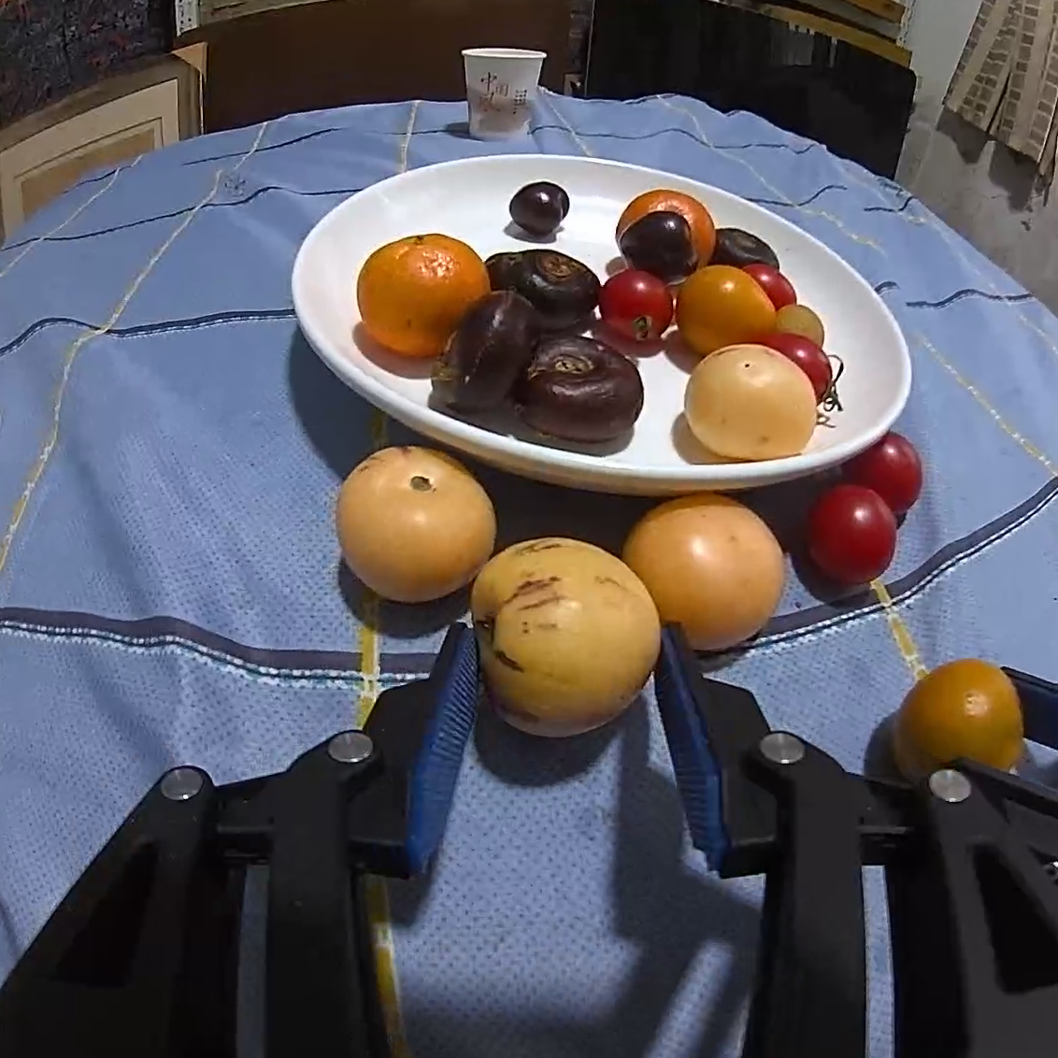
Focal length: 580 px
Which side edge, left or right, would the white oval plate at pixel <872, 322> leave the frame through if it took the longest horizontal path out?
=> Left
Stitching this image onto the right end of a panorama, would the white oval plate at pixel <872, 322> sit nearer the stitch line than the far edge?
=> No
